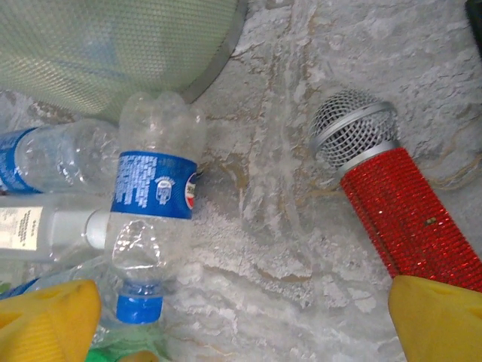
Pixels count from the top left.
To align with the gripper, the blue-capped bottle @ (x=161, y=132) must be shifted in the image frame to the right.
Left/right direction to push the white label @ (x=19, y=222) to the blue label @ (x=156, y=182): right.
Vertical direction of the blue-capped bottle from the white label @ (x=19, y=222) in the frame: up
